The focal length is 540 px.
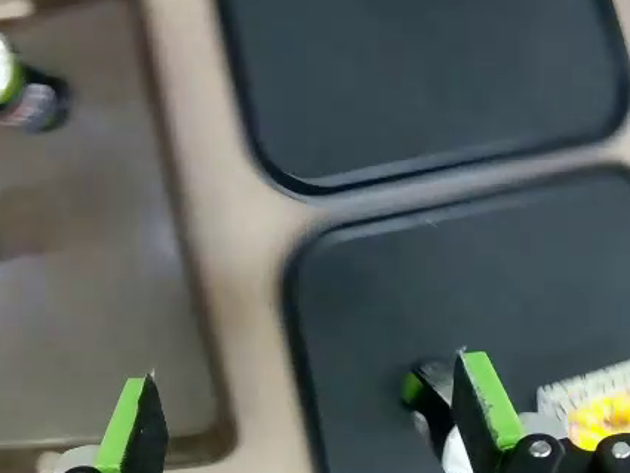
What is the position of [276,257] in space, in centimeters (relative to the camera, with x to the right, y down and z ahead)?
(-2.9, 1.6, 40.1)

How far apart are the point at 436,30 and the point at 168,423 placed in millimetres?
377

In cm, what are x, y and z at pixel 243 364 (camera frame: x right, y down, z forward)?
(-5.4, 9.9, 40.6)

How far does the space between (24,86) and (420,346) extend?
340 mm

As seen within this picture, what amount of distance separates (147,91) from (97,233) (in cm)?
11.5

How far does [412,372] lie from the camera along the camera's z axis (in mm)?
408

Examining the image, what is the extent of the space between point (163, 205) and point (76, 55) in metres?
0.139

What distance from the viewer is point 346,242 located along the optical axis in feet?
1.320

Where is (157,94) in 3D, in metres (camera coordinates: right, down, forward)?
(-0.117, -0.107, 0.382)

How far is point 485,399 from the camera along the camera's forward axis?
11.8 cm

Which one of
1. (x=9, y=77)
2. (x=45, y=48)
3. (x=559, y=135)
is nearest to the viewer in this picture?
(x=9, y=77)

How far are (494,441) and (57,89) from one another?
36.7 cm

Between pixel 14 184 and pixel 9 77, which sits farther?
pixel 14 184

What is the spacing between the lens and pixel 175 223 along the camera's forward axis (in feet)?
1.283

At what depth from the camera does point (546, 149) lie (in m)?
0.408

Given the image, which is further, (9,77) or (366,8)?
(366,8)

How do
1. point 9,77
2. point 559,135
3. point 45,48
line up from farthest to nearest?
1. point 559,135
2. point 45,48
3. point 9,77

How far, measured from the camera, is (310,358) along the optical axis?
408 mm

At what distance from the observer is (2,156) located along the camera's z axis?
0.375m

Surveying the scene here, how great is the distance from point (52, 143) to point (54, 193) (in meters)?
0.039

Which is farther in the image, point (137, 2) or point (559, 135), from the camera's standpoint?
point (559, 135)

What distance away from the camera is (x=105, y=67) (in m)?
0.376

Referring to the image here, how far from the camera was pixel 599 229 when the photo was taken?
0.418 meters
